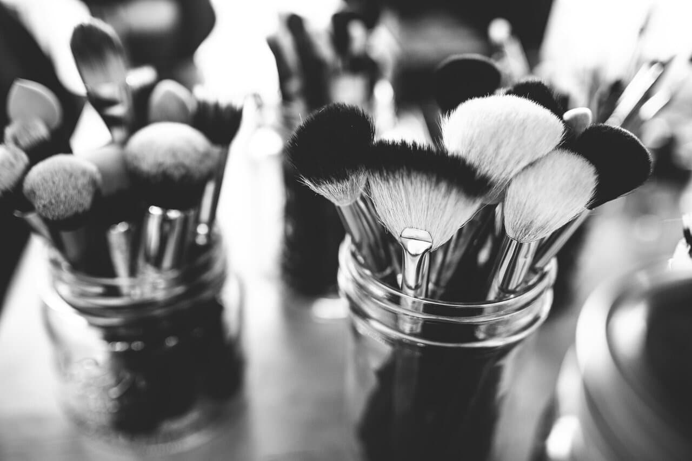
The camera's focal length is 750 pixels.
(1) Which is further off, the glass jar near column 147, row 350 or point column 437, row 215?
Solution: The glass jar near column 147, row 350.
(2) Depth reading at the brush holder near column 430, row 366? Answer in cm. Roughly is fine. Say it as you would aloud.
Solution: Twenty-eight centimetres.
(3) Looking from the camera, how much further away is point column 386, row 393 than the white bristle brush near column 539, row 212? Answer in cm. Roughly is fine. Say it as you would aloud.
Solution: Five centimetres.
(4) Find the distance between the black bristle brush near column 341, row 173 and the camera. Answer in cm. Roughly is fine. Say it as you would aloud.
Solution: Twenty-six centimetres.
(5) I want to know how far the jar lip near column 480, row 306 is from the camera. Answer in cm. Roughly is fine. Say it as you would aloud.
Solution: Twenty-seven centimetres.
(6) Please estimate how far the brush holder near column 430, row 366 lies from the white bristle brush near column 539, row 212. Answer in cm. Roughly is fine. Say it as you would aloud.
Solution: Seven centimetres.
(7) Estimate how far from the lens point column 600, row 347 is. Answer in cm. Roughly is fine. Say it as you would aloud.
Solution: Twenty-nine centimetres.
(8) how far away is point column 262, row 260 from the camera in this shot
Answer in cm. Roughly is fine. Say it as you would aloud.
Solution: Forty-six centimetres.
